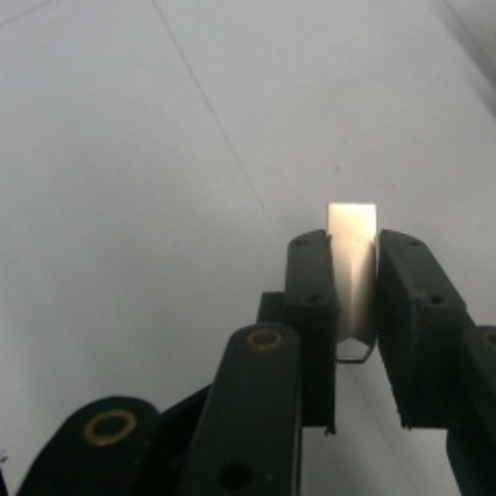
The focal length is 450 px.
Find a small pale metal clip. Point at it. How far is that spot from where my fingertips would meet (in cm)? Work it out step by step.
Where the fingertips would meet: at (348, 273), depth ≈ 11.2 cm
Small pale metal clip: at (352, 265), depth ≈ 9.5 cm
Ahead = object depth - fingertip depth = 9.5 - 11.2 = -1.7 cm
Right of the fingertips ≈ -0.1 cm
Down from the fingertips ≈ -0.3 cm
Straight-line distance = √(ahead² + right² + down²) = √((-1.7)² + (-0.1)² + (-0.3)²) = 1.7 cm
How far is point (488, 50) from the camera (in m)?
0.154
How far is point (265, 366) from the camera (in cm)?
6.3
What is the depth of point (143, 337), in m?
0.142
